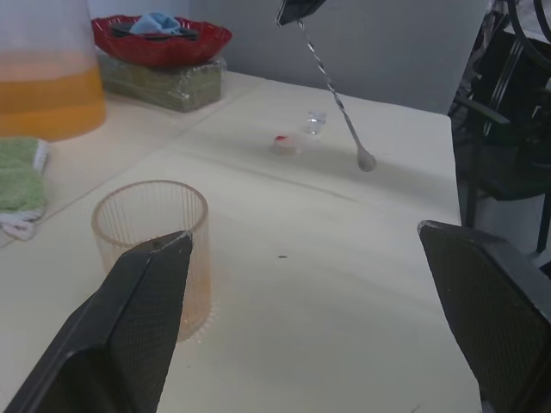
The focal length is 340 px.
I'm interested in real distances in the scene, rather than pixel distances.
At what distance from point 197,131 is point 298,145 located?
155 millimetres

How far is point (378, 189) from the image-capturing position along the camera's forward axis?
0.415m

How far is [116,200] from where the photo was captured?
0.225m

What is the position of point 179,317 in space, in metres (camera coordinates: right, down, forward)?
(-0.026, 0.029, 0.090)

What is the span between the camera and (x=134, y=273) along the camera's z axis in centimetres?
6.9

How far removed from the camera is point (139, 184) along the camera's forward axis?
0.231 metres

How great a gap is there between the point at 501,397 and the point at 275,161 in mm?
400

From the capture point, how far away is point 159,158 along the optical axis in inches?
17.19

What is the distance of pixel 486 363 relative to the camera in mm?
72

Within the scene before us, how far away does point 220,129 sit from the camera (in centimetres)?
51.9

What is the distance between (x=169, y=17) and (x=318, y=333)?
0.593 meters

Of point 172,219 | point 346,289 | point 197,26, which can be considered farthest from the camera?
point 197,26

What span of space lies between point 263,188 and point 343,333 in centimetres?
19.9

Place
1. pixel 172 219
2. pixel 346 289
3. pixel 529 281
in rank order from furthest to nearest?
pixel 346 289 > pixel 172 219 > pixel 529 281

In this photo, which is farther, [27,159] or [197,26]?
[197,26]

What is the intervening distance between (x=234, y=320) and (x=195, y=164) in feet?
0.767

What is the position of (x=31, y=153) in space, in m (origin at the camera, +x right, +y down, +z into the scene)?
(-0.278, -0.060, 0.382)

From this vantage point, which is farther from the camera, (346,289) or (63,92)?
(63,92)

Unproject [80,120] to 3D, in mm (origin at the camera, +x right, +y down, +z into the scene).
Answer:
(-264, -116, 455)

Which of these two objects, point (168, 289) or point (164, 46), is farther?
point (164, 46)

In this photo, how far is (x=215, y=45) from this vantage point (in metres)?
0.554

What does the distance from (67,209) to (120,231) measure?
6.29 inches

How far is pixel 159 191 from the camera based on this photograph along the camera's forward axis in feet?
0.767
